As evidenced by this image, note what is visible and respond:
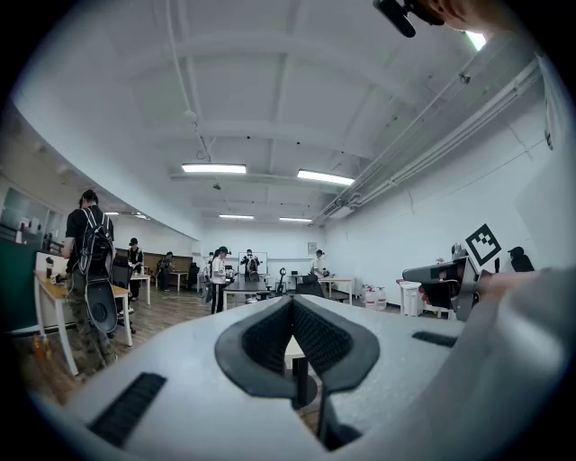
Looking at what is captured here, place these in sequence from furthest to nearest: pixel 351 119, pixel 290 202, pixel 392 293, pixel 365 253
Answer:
pixel 290 202 > pixel 365 253 > pixel 392 293 > pixel 351 119

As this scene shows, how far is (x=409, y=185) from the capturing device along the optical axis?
2484 millimetres

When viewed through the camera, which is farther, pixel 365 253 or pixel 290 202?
pixel 290 202

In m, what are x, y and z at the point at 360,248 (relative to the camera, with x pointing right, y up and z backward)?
(2.312, -0.621, -4.098)

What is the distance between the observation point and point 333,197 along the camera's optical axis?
468.6cm

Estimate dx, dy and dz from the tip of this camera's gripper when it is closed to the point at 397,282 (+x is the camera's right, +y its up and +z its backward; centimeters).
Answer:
(194.2, -91.0, -187.0)

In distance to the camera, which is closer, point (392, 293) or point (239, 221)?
point (392, 293)

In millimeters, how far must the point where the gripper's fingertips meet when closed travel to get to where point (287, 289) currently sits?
6081

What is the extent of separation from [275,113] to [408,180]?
127.84 inches

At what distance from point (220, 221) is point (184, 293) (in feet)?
11.01

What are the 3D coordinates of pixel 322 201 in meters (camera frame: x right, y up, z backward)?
(1.248, 1.039, -4.937)

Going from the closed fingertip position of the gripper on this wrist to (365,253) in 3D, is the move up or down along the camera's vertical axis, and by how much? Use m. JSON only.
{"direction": "down", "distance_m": 0.704}

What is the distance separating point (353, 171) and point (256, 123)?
2805mm

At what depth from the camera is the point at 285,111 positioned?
6.802 ft

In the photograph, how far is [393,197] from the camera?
2934mm

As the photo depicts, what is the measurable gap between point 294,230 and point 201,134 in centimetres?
498.8

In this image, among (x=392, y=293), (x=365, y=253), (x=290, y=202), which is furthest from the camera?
(x=290, y=202)

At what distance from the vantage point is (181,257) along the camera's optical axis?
5007mm

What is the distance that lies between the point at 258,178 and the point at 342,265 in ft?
13.91

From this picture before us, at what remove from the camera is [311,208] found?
545.8 centimetres

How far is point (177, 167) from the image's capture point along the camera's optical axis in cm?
289.2

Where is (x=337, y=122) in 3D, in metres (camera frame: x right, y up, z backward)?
(0.971, 2.177, -2.257)

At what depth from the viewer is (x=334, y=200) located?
3791mm

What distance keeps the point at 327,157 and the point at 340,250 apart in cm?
354.7

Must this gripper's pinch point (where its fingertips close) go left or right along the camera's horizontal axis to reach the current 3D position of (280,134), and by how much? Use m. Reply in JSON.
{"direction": "left", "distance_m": 0.183}

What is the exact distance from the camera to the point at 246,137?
8.248 feet

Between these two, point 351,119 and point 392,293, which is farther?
point 392,293
